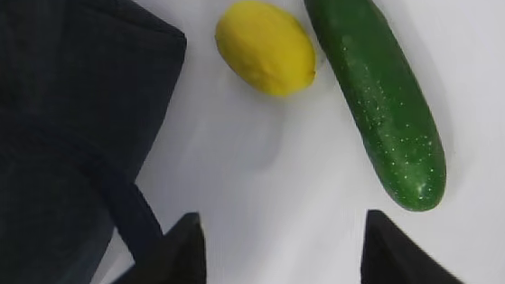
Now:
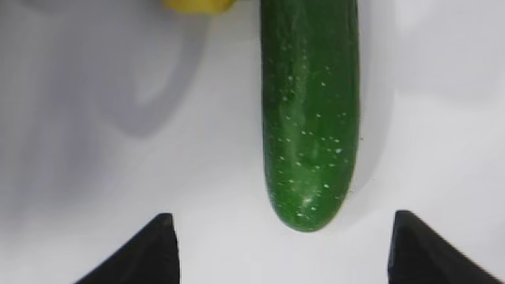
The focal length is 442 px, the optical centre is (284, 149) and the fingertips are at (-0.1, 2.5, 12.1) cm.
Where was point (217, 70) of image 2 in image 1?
[317, 126]
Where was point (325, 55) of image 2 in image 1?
[394, 84]
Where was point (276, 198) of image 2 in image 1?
[399, 193]
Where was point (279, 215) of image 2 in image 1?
[404, 204]
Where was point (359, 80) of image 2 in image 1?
[420, 92]
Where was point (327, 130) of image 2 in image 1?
[417, 132]
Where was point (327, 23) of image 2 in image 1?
[386, 64]
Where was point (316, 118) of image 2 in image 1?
[406, 127]
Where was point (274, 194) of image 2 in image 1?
[396, 191]
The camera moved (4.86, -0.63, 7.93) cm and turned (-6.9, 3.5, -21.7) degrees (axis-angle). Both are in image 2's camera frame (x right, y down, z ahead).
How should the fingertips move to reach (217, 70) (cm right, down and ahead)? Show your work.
Same point in image 1: (317, 126)
Lens distortion: small
With the camera's turn undone = (317, 126) rotated by (6.9, -3.5, 21.7) degrees = (307, 82)
Disparity in x = 307 - 217 = 90 px
Pixels from centre = 307 - 284 = 23 px
Depth = (focal length * move right - pixels from centre * move ahead) / disparity = (442 * 4.86 - 23 * 7.93) / 90 = (2148.12 - 182.39) / 90 = 1965.73 / 90 = 21.8 cm
Right of the camera = (x - centre x) * depth / focal length = (217 - 284) * 21.8 / 442 = -3.3 cm
Down from the camera = (y - centre y) * depth / focal length = (70 - 149) * 21.8 / 442 = -3.9 cm
From the fingertips = (right, down, depth) - fingertips = (-3.3, -3.9, 21.8) - (-0.1, 2.5, 12.1) = (-3.2, -6.4, 9.7) cm
Between the fingers? no
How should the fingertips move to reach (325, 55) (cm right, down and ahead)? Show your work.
Same point in image 1: (394, 84)
Lens distortion: small
With the camera's turn undone = (394, 84) rotated by (6.9, -3.5, 21.7) degrees = (394, 72)
Disparity in x = 394 - 325 = 69 px
Pixels from centre = 394 - 284 = 110 px
Depth = (focal length * move right - pixels from centre * move ahead) / disparity = (442 * 4.86 - 110 * 7.93) / 69 = (2148.12 - 872.3) / 69 = 1275.82 / 69 = 18.5 cm
Right of the camera = (x - centre x) * depth / focal length = (325 - 284) * 18.5 / 442 = 1.7 cm
Down from the camera = (y - centre y) * depth / focal length = (55 - 149) * 18.5 / 442 = -3.9 cm
From the fingertips = (right, down, depth) - fingertips = (1.7, -3.9, 18.5) - (-0.1, 2.5, 12.1) = (1.8, -6.4, 6.4) cm
Between the fingers? no
